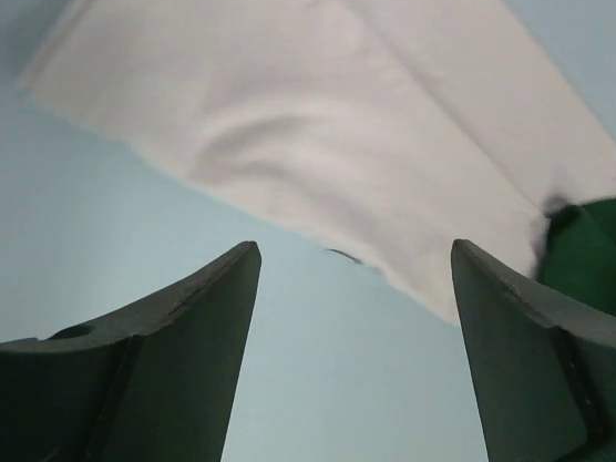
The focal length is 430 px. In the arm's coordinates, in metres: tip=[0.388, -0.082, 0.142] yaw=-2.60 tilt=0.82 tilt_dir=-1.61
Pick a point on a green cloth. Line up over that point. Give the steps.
Green cloth: at (609, 246)
Going straight down, the gripper lands at: (243, 181)
Error right in the picture: about 0.381 m
Error up in the picture: about -0.108 m
Picture right, in the arm's axes = (cos(yaw), sin(yaw)) = (cos(-2.60), sin(-2.60)) = (-0.857, -0.516)
Picture up, in the arm's axes = (-sin(yaw), cos(yaw)) = (0.516, -0.857)
Move = error right * picture right + error up * picture up = 0.381 * (-0.857, -0.516) + (-0.108) * (0.516, -0.857) = (-0.382, -0.104) m
New position = tip + move = (0.388, -0.082) + (-0.382, -0.104) = (0.006, -0.186) m
Length of the move = sqrt((-0.382)^2 + (-0.104)^2) = 0.396 m
Lined up before moving (within 0.02 m)? 0.396 >= 0.02, so no
